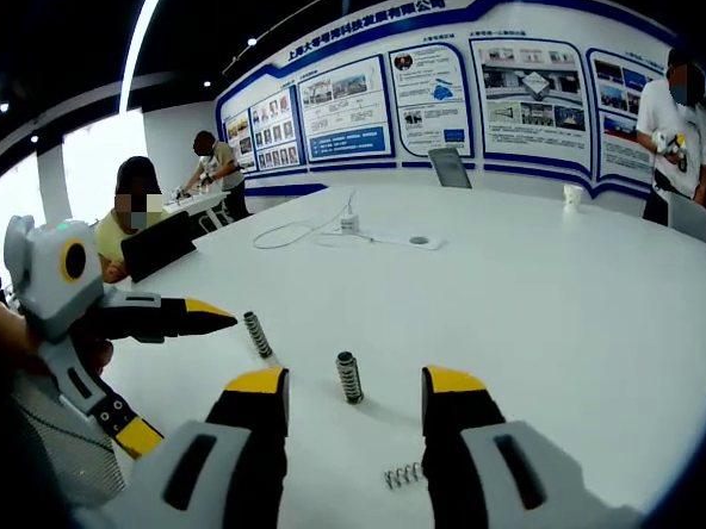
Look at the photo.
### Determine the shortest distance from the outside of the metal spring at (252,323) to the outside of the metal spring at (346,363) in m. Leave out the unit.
0.106

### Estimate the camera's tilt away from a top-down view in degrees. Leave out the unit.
63

